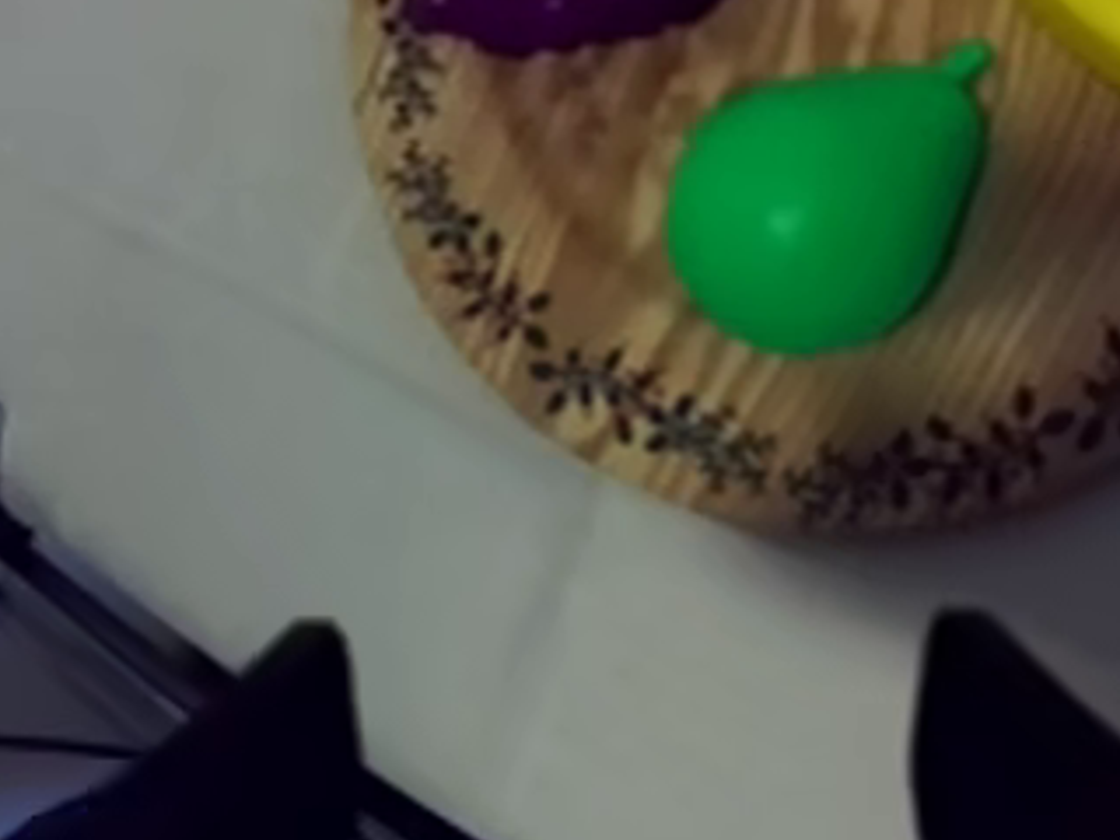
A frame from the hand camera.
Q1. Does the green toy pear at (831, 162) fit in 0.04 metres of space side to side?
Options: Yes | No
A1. No

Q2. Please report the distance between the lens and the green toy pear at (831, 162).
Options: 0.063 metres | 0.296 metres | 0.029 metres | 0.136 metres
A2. 0.296 metres

